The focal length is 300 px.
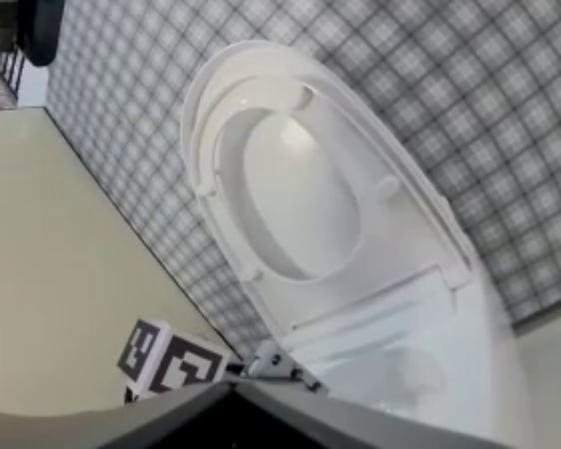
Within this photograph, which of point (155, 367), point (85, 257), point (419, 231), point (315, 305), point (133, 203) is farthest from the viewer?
point (133, 203)

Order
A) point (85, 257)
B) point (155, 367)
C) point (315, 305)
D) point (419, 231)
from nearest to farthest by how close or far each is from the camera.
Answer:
1. point (155, 367)
2. point (419, 231)
3. point (315, 305)
4. point (85, 257)

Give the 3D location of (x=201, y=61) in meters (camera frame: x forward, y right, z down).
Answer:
(0.721, -0.194, -0.429)

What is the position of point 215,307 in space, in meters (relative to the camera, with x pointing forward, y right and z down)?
(1.189, -0.261, 0.342)

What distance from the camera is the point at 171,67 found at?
76.8cm

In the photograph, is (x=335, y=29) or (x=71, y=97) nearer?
(x=335, y=29)

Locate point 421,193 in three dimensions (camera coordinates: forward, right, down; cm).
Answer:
(39.9, 19.0, -4.2)

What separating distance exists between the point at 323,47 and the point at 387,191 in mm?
386

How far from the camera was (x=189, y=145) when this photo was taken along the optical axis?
0.593 metres

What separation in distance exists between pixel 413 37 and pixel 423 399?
0.638 metres

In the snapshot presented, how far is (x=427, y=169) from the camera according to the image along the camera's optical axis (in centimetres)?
63.7

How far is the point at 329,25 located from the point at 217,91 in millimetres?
293

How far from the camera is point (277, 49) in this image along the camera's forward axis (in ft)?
1.478

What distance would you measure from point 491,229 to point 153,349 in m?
0.718

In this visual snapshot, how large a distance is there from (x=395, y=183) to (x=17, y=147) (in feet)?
4.604

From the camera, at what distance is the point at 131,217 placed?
1.197 metres

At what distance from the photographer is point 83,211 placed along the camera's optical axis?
3.541 feet

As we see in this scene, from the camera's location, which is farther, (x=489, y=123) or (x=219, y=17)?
(x=219, y=17)

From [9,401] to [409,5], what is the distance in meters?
1.387

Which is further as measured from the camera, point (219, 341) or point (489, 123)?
point (219, 341)

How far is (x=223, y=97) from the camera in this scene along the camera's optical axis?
1.629 ft

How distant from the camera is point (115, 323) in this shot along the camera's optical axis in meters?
0.951

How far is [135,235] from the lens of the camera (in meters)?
1.211
